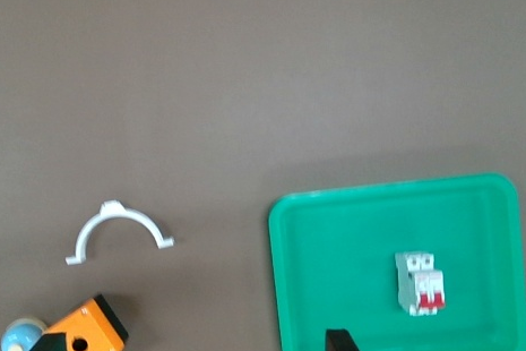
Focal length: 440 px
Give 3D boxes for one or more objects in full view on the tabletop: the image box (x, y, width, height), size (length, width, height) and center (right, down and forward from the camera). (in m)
- white plastic arch: [66, 200, 108, 65], [0.151, 0.077, 0.021], [-0.206, 0.075, 0.599] m

